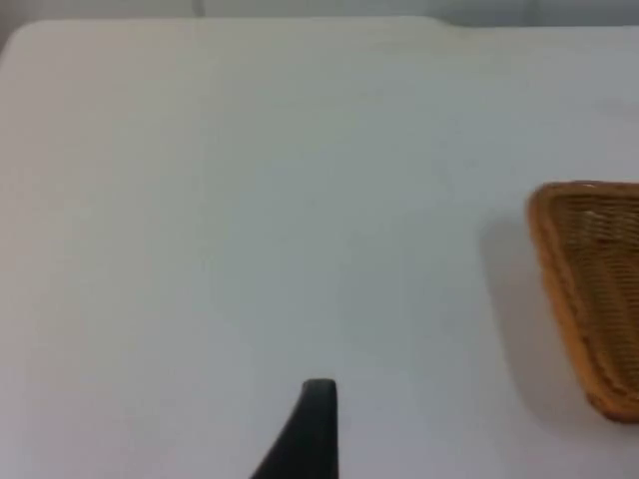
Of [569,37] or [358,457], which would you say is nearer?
[358,457]

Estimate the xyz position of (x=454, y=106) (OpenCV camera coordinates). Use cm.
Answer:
(13.9, -15.3, 65.2)

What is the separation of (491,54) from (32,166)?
511 mm

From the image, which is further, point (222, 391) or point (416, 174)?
point (416, 174)

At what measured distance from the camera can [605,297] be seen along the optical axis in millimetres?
476

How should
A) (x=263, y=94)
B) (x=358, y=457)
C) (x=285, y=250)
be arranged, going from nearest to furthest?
(x=358, y=457) → (x=285, y=250) → (x=263, y=94)

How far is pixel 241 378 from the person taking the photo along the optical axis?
43.4 cm

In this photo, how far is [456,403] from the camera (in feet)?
1.40

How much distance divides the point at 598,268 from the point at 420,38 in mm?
378

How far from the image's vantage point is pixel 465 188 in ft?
1.87

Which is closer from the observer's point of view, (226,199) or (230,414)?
(230,414)

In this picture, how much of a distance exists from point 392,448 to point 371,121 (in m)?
0.35

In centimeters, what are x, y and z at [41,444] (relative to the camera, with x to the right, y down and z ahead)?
(-18.3, 12.6, 40.0)

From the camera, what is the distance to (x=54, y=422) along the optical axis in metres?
0.41

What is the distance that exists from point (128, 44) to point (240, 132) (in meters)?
0.21

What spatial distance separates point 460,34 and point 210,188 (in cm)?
38.8

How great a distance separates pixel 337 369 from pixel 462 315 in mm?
109

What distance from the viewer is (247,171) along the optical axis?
0.58m

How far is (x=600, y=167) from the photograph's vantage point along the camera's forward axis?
59.3 cm

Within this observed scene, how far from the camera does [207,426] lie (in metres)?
0.41

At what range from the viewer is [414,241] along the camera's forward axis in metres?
0.52

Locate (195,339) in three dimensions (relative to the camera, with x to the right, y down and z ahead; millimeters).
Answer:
(-95, 66, 454)

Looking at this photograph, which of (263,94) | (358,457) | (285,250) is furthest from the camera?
(263,94)
